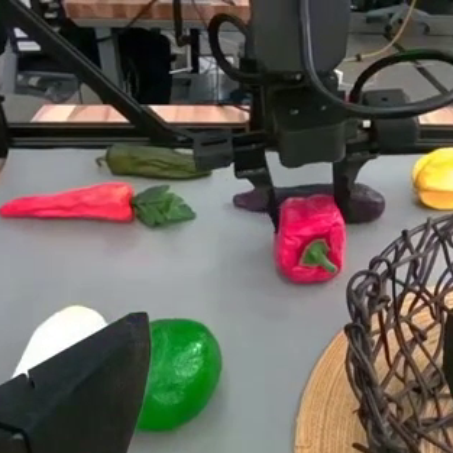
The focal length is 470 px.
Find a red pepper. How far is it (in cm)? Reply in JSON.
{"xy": [311, 225], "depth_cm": 40.0}
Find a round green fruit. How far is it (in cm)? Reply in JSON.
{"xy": [185, 363], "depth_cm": 29.3}
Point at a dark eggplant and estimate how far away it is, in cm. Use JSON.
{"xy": [366, 209], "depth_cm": 49.7}
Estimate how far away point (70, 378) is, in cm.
7.3
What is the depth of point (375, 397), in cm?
22.5
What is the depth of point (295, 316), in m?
0.398
